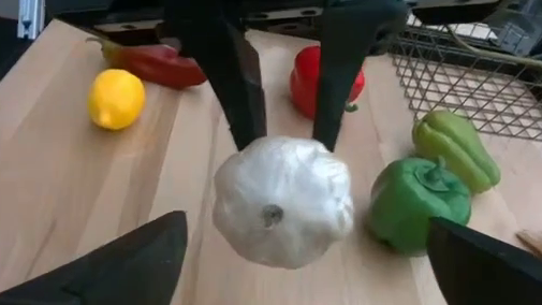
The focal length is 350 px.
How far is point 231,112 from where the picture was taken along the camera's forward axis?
145mm

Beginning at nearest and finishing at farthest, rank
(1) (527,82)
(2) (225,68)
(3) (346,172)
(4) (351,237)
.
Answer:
(3) (346,172) < (2) (225,68) < (4) (351,237) < (1) (527,82)

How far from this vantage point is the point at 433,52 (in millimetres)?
574

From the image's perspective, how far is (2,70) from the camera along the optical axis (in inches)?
15.07

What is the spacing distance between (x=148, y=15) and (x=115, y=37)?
0.107 feet

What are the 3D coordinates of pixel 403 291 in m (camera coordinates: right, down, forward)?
(0.113, 0.119, 0.289)

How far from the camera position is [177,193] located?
316mm

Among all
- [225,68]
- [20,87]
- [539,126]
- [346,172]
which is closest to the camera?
[346,172]

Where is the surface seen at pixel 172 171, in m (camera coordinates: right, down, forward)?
(-0.093, 0.018, 0.332)

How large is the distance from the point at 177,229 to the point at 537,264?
0.09 m

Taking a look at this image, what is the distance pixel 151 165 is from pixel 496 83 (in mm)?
551

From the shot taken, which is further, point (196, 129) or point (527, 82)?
point (527, 82)

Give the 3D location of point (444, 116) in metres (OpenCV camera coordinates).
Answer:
(0.185, -0.038, 0.366)

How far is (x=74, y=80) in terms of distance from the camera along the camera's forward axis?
392 millimetres

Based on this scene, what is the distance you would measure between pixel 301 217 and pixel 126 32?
12.2cm

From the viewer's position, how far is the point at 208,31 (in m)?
0.13

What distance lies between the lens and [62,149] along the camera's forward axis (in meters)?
0.33

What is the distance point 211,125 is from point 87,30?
0.756 ft

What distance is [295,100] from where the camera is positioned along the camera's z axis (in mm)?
417

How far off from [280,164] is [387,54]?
516 mm

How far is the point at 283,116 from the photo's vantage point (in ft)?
1.36

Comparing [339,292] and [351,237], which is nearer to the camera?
[339,292]

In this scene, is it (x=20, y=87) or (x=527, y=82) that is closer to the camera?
(x=20, y=87)
